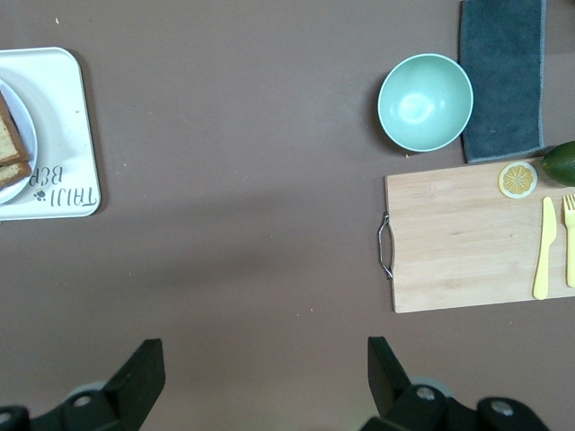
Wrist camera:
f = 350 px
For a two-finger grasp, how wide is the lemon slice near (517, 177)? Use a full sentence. The lemon slice near (517, 177) measures 0.059 m across.
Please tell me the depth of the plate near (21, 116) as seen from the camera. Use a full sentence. From where the picture was taken, the plate near (21, 116) is about 0.550 m away.
